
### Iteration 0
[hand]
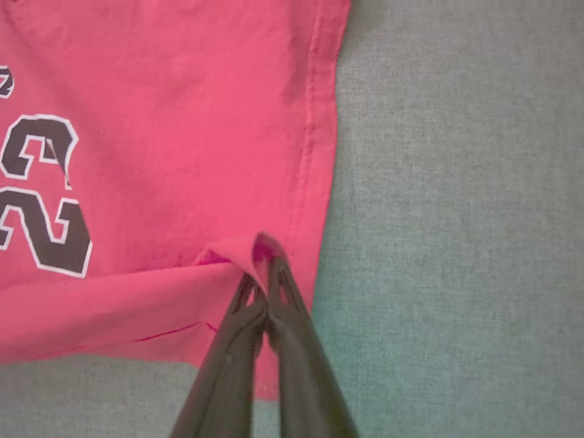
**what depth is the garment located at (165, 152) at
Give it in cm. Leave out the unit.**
16.6


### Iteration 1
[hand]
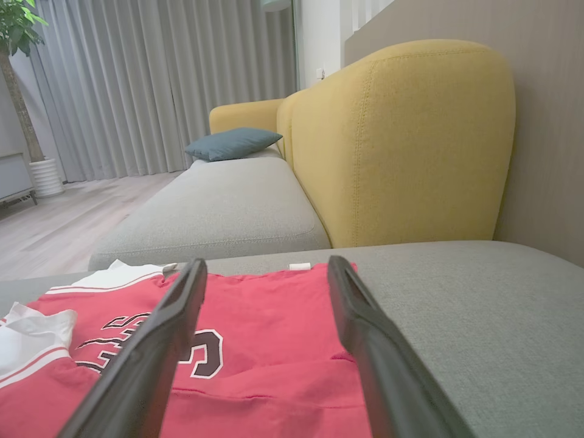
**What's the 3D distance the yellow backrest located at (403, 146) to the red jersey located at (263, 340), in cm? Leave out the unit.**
42.7

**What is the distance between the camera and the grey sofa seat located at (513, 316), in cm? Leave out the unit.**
30.3

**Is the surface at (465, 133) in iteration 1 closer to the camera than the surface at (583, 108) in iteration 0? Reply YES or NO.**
NO.

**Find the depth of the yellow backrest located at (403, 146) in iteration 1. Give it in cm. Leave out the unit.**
54.9

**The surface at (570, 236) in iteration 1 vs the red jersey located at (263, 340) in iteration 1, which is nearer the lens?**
red jersey located at (263, 340) in iteration 1

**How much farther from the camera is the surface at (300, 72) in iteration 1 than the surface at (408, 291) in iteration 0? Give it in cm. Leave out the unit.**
316.0

